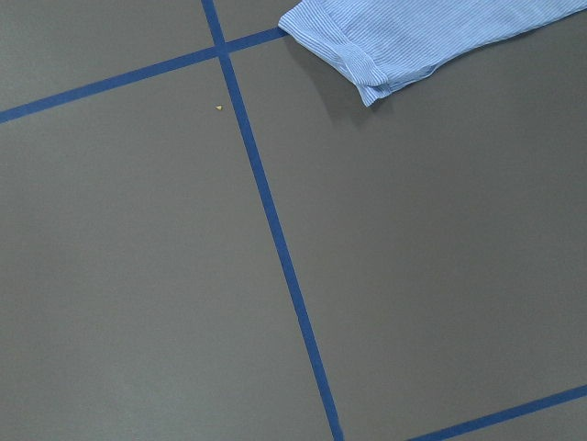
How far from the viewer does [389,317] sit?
0.392 metres

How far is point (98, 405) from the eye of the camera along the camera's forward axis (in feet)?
1.292

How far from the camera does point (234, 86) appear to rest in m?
0.385

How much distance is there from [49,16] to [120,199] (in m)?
0.177

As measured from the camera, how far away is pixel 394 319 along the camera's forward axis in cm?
39.2

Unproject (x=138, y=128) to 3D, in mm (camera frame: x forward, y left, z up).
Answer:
(387, 140, 86)

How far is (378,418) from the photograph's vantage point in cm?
39.5

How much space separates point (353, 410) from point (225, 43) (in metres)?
0.355

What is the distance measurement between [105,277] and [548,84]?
1.450ft

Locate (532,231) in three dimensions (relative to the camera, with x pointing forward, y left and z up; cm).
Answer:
(39.1, -21.9, -0.8)

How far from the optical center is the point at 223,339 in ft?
1.287

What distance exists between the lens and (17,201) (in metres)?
0.388

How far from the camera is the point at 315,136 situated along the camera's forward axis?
1.272 feet

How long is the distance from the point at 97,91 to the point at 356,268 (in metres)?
0.284

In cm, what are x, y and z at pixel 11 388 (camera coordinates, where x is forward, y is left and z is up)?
(39.3, 26.2, -15.3)

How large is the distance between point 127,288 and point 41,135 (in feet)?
0.524

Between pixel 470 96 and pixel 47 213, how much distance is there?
400 mm

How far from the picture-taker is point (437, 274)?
0.392 meters
